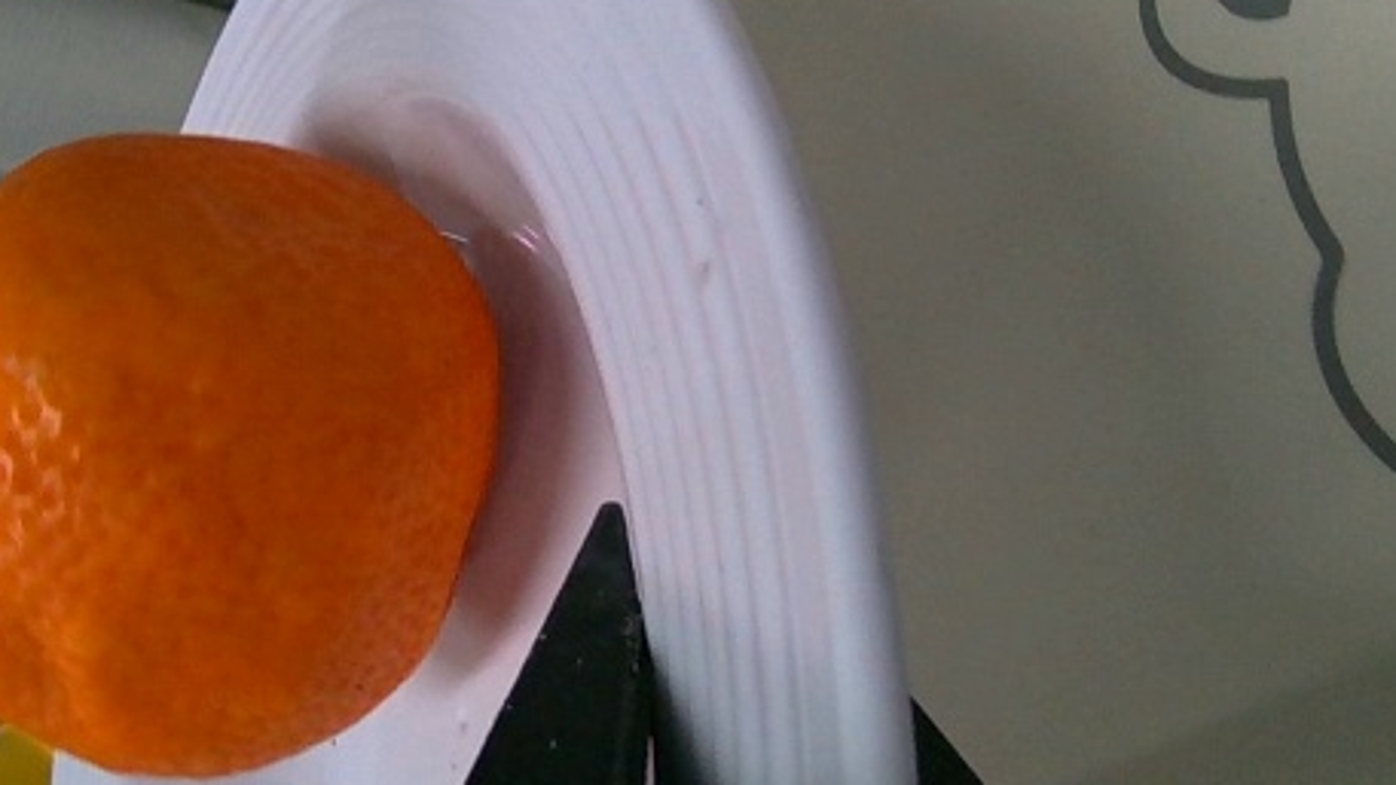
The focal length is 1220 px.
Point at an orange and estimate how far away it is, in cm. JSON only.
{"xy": [193, 407], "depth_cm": 11.0}
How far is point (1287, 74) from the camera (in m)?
0.14
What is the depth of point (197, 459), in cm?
11.0
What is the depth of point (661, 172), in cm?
8.0
